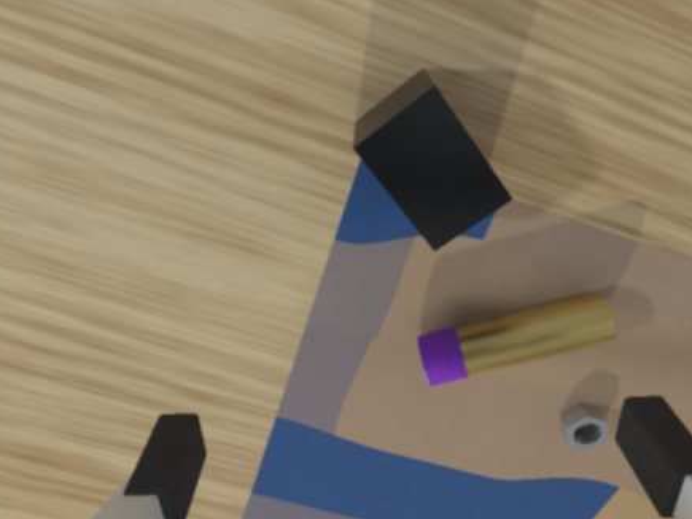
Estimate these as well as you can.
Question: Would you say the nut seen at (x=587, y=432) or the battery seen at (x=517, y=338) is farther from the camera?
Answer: The nut

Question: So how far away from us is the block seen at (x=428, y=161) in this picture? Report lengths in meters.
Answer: ~0.137m

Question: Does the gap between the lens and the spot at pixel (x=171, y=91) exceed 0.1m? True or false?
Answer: True

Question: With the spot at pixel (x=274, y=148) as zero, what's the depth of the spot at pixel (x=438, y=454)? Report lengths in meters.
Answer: ~0.055m

